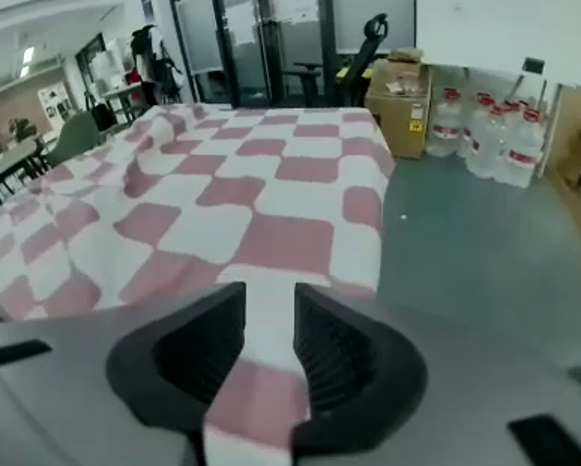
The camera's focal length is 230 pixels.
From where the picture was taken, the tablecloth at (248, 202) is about twenty-six centimetres away.
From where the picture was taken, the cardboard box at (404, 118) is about one hundred forty-one centimetres away.
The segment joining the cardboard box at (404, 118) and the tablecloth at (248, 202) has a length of one hundred sixty-four centimetres.
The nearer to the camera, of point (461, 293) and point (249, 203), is point (249, 203).
